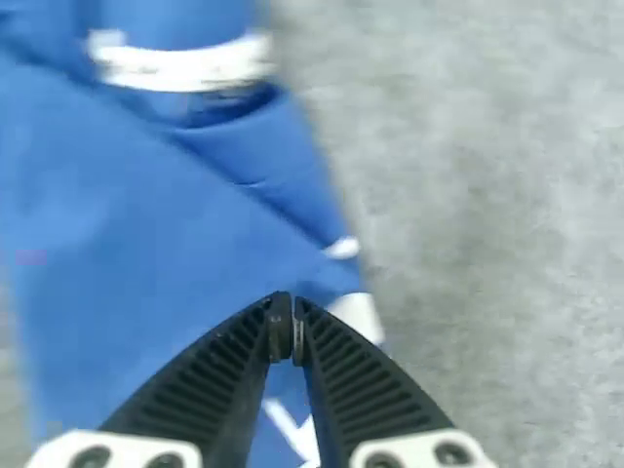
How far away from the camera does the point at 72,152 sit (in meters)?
0.131

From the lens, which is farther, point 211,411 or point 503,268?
point 503,268

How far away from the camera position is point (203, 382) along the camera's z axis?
0.091 m

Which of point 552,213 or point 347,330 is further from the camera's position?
point 552,213

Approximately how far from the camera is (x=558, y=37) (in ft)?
0.543

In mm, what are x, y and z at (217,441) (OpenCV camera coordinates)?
(-18, 37, 78)

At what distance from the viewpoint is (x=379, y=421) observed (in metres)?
0.084

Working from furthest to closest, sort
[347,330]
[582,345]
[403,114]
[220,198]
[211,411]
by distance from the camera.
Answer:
[582,345]
[403,114]
[220,198]
[347,330]
[211,411]

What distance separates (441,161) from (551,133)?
0.047 metres

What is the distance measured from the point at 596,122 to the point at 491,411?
5.01 inches

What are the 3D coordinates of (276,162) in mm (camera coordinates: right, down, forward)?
(-15, -23, 142)

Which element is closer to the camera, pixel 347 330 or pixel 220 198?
pixel 347 330

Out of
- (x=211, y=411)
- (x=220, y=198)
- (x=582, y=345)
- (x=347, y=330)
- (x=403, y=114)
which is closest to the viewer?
(x=211, y=411)

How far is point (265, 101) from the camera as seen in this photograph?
14.0 cm

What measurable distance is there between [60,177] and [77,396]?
0.072m

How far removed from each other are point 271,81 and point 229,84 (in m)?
0.016

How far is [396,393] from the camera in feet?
0.300

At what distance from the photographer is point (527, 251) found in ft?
0.589

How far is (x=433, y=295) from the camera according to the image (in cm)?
17.4

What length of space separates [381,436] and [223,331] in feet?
0.156

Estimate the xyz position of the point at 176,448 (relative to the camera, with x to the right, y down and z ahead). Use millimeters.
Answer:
(-24, 36, 74)

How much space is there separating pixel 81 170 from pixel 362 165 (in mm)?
90

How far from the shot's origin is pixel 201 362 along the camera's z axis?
0.098 metres
